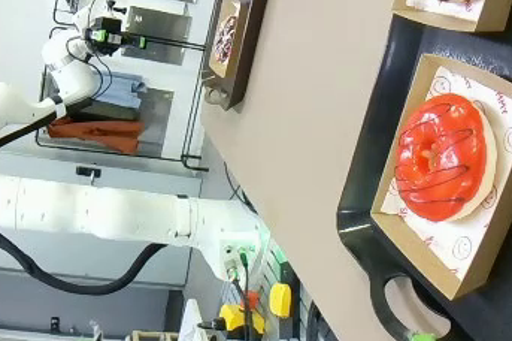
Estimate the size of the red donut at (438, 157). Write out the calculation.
True span ≈ 9.0 cm
Edge pixels: (435, 222), (456, 95)
Apparent span = √((456 - 435)² + (222 - 95)²) = 129 px
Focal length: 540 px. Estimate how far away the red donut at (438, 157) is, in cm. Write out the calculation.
Depth = focal length · true span / apparent span = 540 · 9.0 / 129 = 37.7 cm
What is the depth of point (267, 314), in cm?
109.1
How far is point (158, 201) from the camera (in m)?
1.152
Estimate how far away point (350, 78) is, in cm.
58.9
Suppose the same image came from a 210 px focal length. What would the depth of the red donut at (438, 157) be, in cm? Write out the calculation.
Depth = focal length · true span / apparent span = 210 · 9.0 / 129 = 14.7 cm
